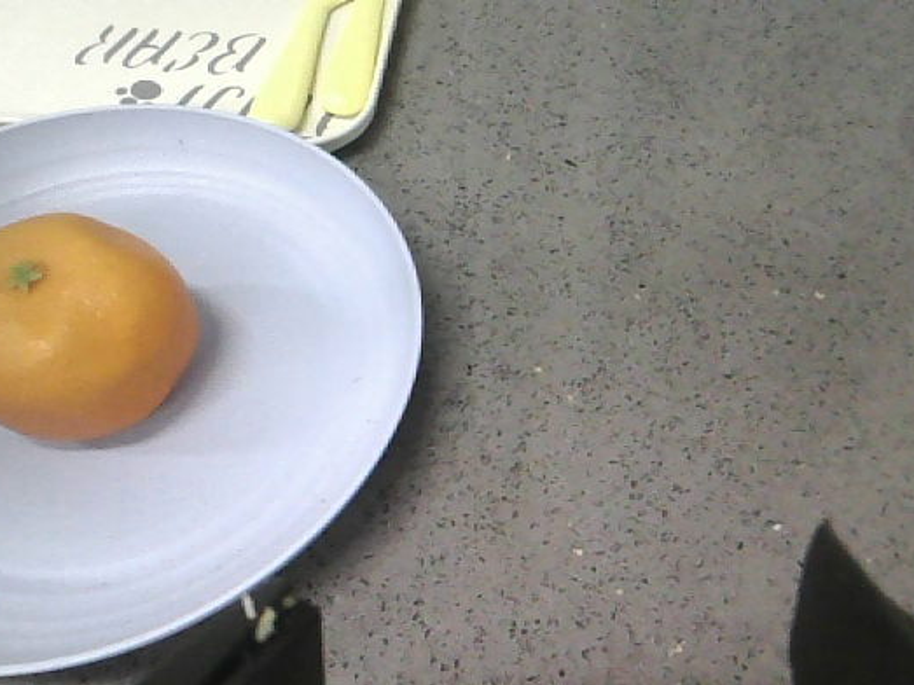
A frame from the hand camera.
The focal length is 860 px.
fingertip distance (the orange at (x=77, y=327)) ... 20.8cm
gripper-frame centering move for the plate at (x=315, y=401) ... 8.3cm left and 3.9cm down
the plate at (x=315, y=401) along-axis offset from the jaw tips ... 19.2cm
